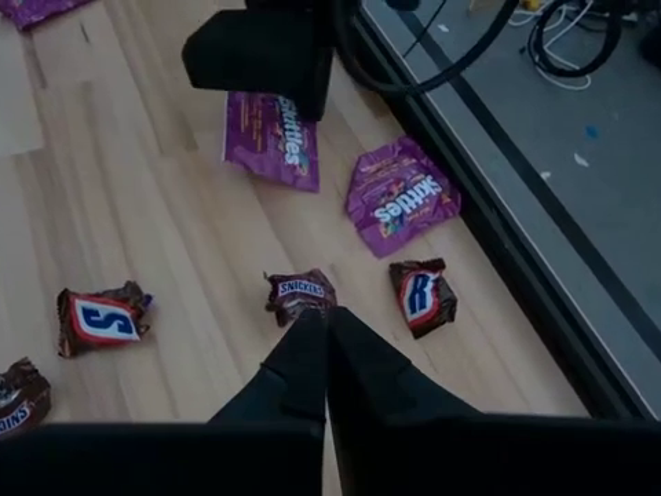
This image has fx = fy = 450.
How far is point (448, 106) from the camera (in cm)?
160.1
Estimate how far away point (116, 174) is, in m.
0.294
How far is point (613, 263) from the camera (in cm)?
138.8
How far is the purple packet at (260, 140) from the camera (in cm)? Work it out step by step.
Actual size ≈ 6.6 cm
Endpoints: (224, 138), (316, 144)
Apparent size = sqrt((316 - 224)^2 + (144 - 138)^2) = 92 px
Distance from the camera = focal length * actual size / apparent size = 450 * 6.6 / 92 = 32.3 cm
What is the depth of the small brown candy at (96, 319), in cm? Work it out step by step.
Actual size ≈ 4.4 cm
Endpoints: (60, 324), (144, 313)
Apparent size = sqrt((144 - 60)^2 + (324 - 313)^2) = 85 px
Distance from the camera = focal length * actual size / apparent size = 450 * 4.4 / 85 = 23.3 cm
